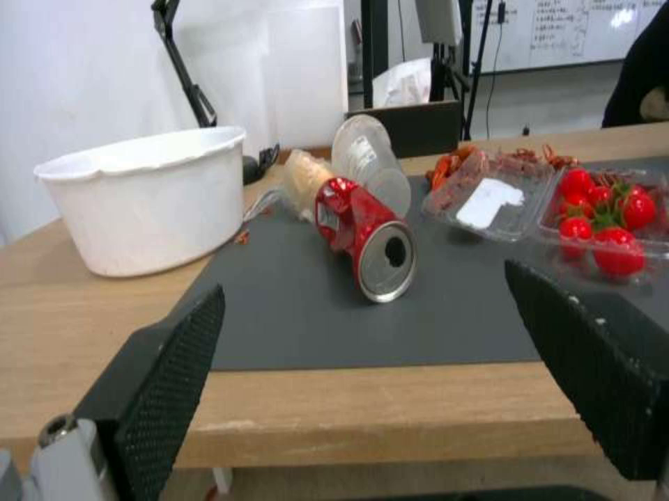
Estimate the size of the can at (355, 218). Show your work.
Actual size ≈ 13.3 cm
Edges: (328, 180), (406, 289)
Size in pixels = sqrt((406 - 328)^2 + (289 - 180)^2) = 134 px
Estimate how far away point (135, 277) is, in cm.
36.8
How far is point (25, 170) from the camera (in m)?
0.837
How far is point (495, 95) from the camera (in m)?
2.618
